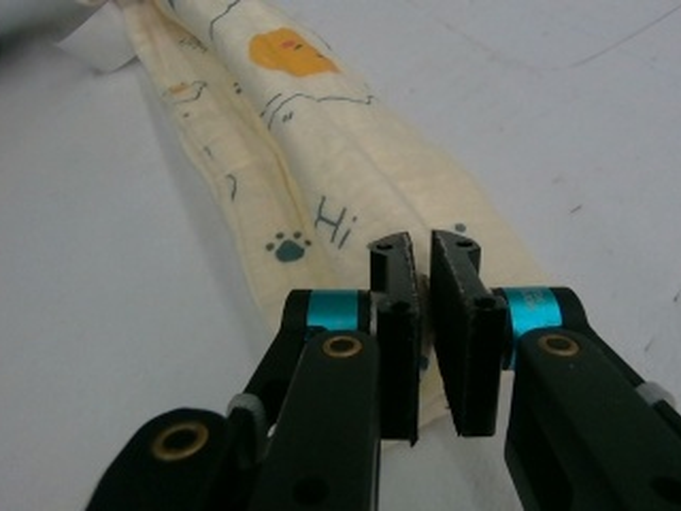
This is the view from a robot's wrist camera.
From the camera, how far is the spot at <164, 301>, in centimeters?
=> 18.4
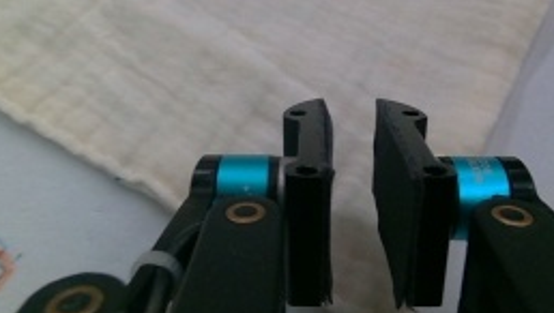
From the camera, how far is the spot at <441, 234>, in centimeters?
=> 7.5
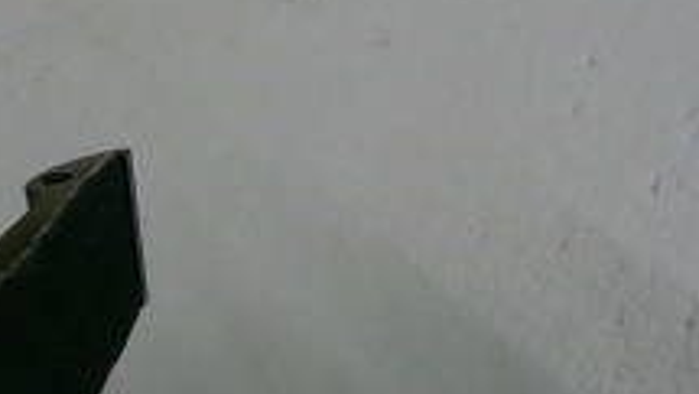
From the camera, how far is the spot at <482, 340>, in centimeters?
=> 14.0
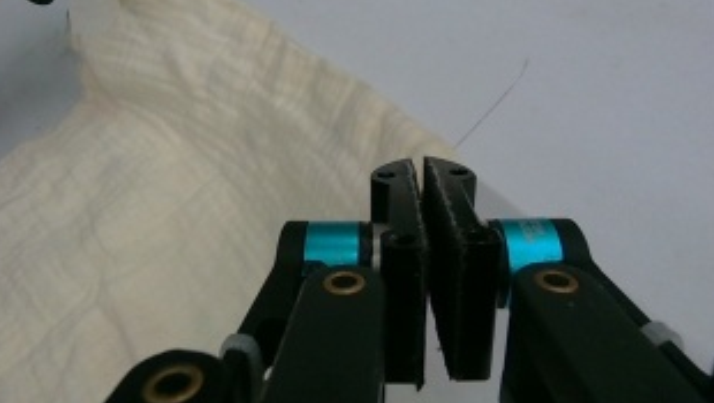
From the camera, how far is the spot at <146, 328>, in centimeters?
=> 21.1
